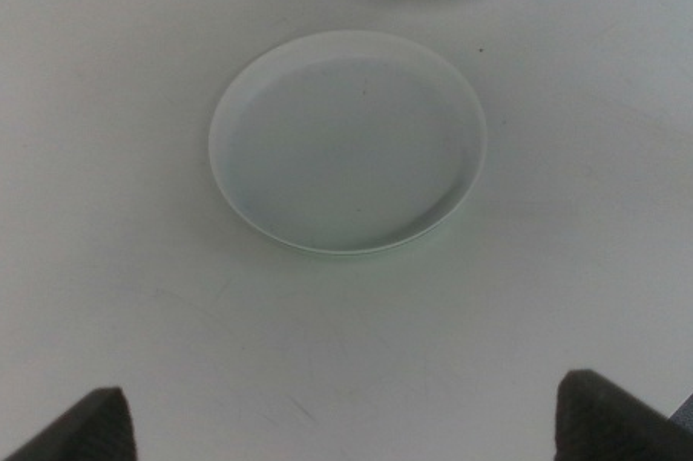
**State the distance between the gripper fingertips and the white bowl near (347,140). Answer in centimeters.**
39.7

